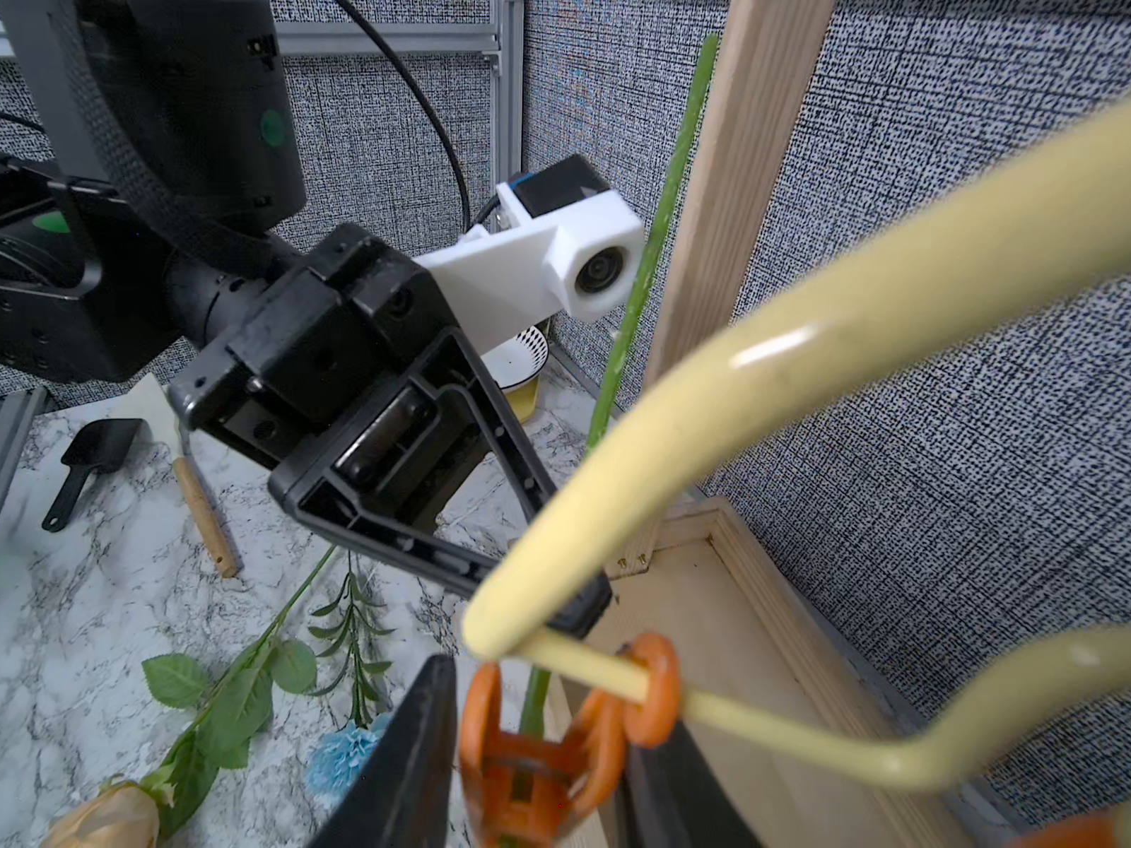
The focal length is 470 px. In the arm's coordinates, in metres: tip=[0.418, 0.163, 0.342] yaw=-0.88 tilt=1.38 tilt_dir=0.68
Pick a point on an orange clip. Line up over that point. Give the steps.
Orange clip: at (610, 722)
Going straight down, the gripper lands at: (533, 683)
Offset right in the image ≈ 0.011 m
Offset up in the image ≈ -0.013 m
Image right, in the arm's axes = (cos(yaw), sin(yaw)) = (cos(-0.88), sin(-0.88)) = (0.637, -0.771)
Image up, in the arm's axes = (-sin(yaw), cos(yaw)) = (0.771, 0.637)
Move = offset right · image right + offset up · image up = 0.011 · (0.637, -0.771) + (-0.013) · (0.771, 0.637) = (-0.003, -0.017) m
New position = tip + move = (0.418, 0.163) + (-0.003, -0.017) = (0.415, 0.146) m
Length of the move = √((-0.003)² + (-0.017)²) = 0.017 m
Lined up to begin with (within 0.02 m)? 0.017 < 0.02, so yes
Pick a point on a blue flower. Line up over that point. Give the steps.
Blue flower: at (341, 755)
Going straight down, the gripper lands at: (533, 683)
Offset right in the image ≈ -0.115 m
Offset up in the image ≈ 0.079 m (as if seen from straight overhead; perspective puts the point's pixel below the landing spot)
Image right, in the arm's axes = (cos(yaw), sin(yaw)) = (cos(-0.88), sin(-0.88)) = (0.637, -0.771)
Image up, in the arm's axes = (-sin(yaw), cos(yaw)) = (0.771, 0.637)
Move = offset right · image right + offset up · image up = -0.115 · (0.637, -0.771) + 0.079 · (0.771, 0.637) = (-0.012, 0.139) m
New position = tip + move = (0.418, 0.163) + (-0.012, 0.139) = (0.406, 0.302) m
Length of the move = √((-0.012)² + 0.139²) = 0.140 m
Lined up to begin with (within 0.02 m)? 0.140 ≥ 0.02, so no
